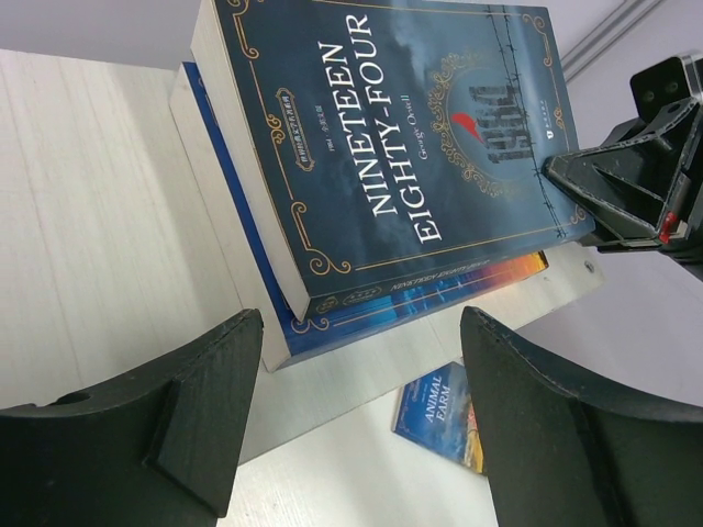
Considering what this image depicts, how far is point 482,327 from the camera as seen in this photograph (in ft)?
0.402

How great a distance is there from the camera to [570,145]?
0.271m

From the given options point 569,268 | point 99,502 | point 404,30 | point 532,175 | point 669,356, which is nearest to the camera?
point 99,502

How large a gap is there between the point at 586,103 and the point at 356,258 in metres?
0.695

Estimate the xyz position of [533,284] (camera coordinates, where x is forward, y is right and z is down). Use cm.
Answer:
(31.9, 13.1, 1.5)

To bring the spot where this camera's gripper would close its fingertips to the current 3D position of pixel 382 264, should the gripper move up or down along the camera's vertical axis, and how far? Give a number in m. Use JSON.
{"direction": "up", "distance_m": 0.019}

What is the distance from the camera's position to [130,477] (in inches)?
2.64

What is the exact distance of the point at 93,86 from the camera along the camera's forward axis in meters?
0.201

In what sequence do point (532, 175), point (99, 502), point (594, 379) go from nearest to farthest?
1. point (99, 502)
2. point (594, 379)
3. point (532, 175)

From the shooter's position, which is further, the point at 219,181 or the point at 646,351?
the point at 646,351

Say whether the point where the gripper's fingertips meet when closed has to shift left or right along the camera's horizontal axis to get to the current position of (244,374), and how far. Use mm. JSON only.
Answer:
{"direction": "left", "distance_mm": 35}

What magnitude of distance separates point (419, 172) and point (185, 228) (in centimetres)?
11.2

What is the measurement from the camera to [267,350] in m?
0.179

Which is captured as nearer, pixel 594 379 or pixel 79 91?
pixel 594 379

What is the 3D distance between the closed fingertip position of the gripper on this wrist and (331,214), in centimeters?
4.8

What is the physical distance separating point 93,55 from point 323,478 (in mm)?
494

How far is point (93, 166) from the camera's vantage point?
183mm

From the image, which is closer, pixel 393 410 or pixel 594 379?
pixel 594 379

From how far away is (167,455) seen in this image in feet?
0.260

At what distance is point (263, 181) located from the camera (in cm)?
16.6

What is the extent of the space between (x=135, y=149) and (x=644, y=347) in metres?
0.775

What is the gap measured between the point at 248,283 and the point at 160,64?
0.293 meters

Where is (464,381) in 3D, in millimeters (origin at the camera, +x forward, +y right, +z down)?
(687, 172, 188)

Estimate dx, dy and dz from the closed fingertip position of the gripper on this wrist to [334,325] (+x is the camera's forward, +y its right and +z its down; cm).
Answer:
(3.1, -1.0, 0.7)

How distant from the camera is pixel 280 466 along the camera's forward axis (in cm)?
50.0

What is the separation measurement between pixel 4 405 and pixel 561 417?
15.7 cm

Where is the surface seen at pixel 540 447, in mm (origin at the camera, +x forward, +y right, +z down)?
(82, 35, 35)
